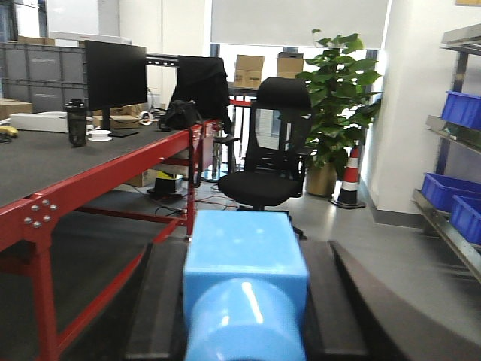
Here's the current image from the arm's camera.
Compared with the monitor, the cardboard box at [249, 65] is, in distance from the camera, farther.
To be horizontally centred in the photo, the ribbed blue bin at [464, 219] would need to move left.
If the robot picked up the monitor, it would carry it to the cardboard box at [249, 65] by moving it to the right in the frame.
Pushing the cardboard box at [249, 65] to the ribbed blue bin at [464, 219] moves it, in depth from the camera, closer
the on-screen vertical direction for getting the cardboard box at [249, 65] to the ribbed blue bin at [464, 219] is down
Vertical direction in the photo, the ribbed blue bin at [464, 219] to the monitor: up.
